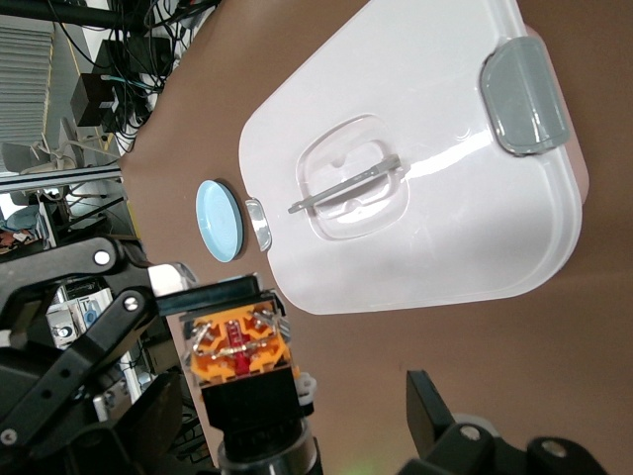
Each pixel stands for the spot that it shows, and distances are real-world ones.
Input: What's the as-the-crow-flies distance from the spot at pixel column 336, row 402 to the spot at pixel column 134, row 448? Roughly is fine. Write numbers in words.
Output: sixty-three centimetres
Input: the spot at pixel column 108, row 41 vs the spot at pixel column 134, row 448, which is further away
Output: the spot at pixel column 108, row 41
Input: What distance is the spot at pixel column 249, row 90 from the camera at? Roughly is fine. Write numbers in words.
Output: sixty-eight centimetres
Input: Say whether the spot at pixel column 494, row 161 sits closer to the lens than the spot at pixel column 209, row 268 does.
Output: yes
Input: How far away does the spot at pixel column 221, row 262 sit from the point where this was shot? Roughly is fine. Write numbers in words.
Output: ninety-two centimetres
